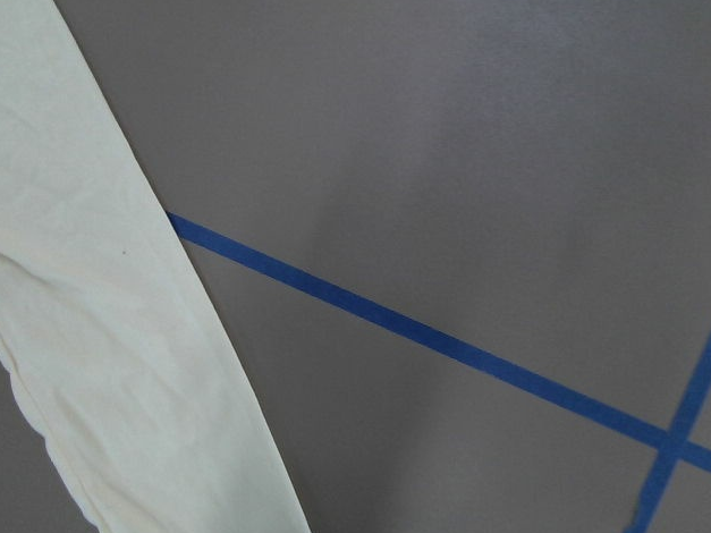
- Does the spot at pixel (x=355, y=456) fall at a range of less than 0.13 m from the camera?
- No
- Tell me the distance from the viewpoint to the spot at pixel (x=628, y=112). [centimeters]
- Its depth is about 26.0 cm.
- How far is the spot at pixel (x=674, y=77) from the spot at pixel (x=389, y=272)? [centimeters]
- Best guess: 17.2 cm.
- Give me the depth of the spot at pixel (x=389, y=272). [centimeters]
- It's about 26.9 cm away.
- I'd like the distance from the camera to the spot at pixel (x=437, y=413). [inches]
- 10.4 in or so.
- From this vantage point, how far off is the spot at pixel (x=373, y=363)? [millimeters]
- I'd say 269 mm.
